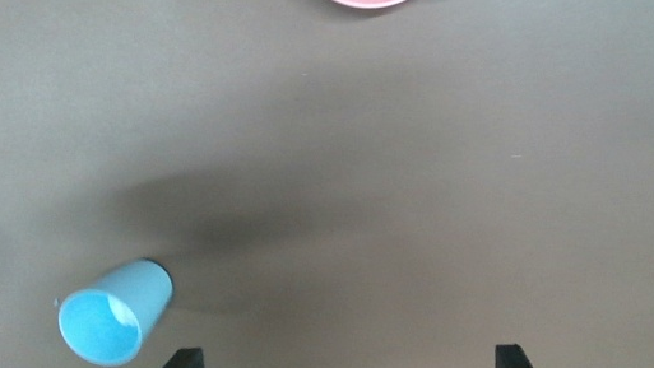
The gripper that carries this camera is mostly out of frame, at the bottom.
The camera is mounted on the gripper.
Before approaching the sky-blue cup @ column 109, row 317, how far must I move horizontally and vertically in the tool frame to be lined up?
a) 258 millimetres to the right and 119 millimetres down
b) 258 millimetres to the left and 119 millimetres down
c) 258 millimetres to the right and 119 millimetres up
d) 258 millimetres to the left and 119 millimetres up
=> b
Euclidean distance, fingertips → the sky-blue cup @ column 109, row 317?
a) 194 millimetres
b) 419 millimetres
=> b
